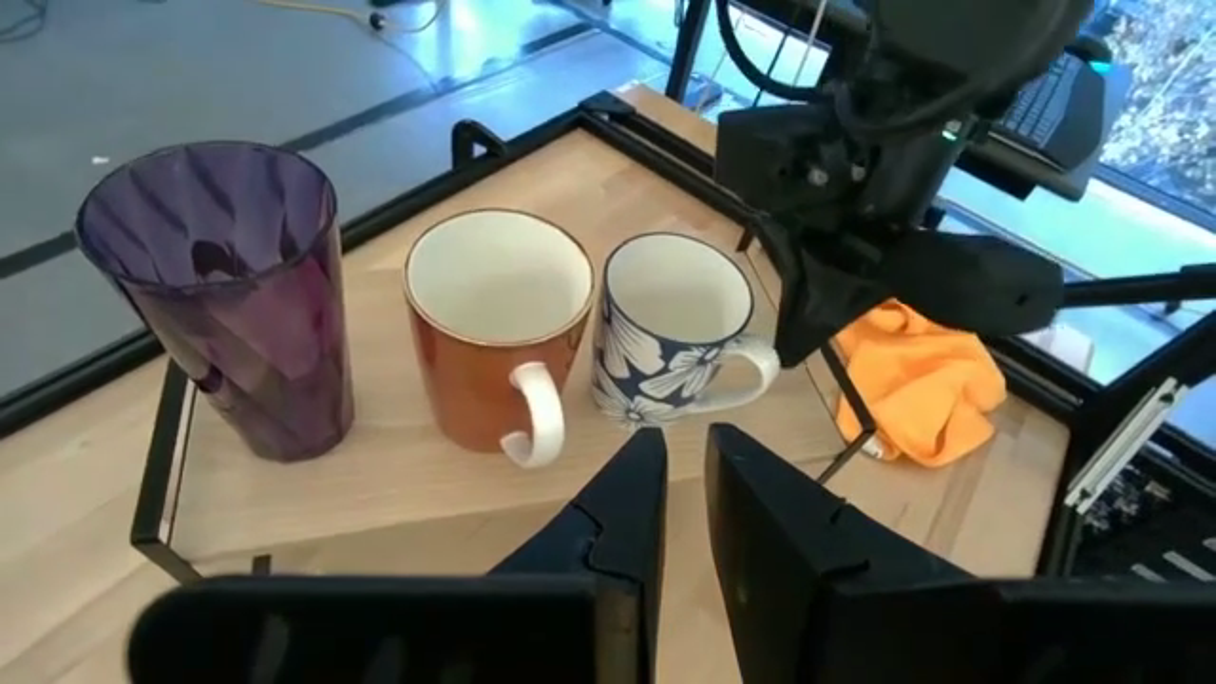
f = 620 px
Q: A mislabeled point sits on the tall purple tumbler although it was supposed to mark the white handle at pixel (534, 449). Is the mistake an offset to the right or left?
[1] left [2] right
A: [1]
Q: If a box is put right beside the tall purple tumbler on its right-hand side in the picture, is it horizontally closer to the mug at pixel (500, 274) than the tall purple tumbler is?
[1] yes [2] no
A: [1]
